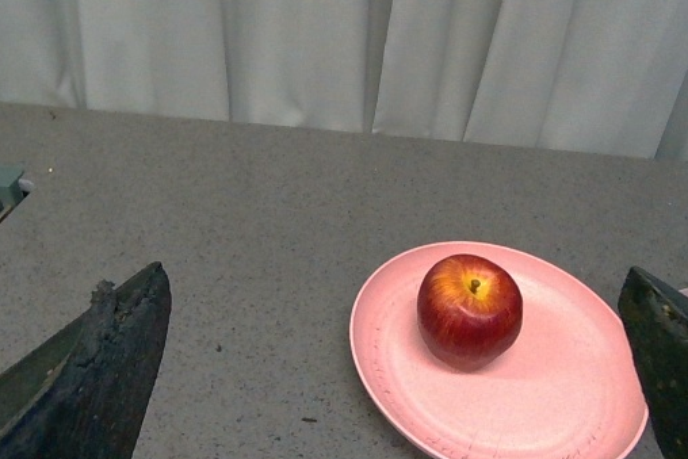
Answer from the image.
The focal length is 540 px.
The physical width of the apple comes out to 0.078 m.
